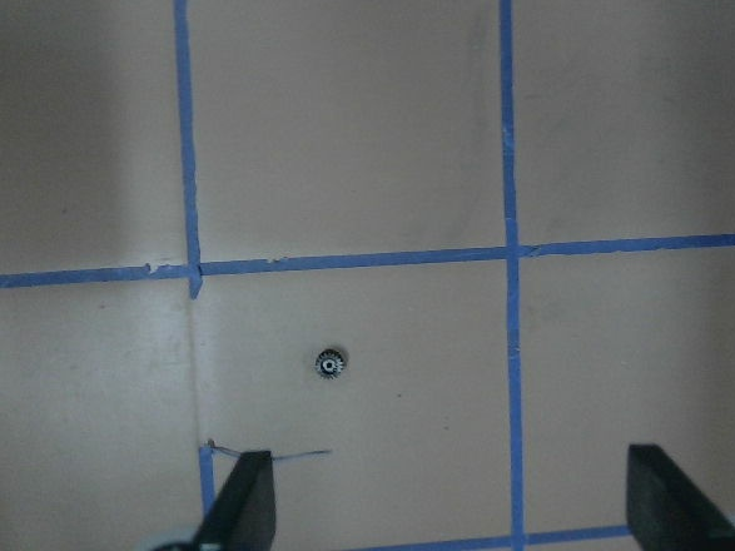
Query: Can you tell me the distance from the gripper's fingers to the small black toothed bearing gear at (329, 363)?
A. 305 millimeters
B. 183 millimeters
Result: A. 305 millimeters
